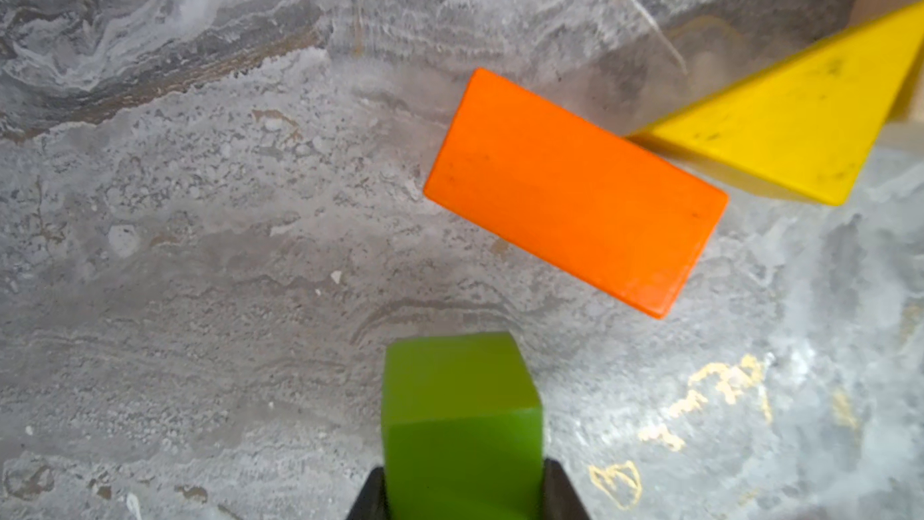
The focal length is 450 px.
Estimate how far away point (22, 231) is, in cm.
13.9
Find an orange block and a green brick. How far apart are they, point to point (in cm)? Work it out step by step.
Orange block: at (532, 173), depth ≈ 9.4 cm
Green brick: at (461, 397), depth ≈ 8.5 cm
Gap across the image ≈ 4.3 cm
Depth gap = 9.4 − 8.5 = 0.9 cm
Total distance = √(gap across the image² + depth gap²) = √(4.3² + 0.9²) = 4.4 cm
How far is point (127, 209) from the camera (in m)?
0.135
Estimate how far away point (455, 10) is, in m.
0.118
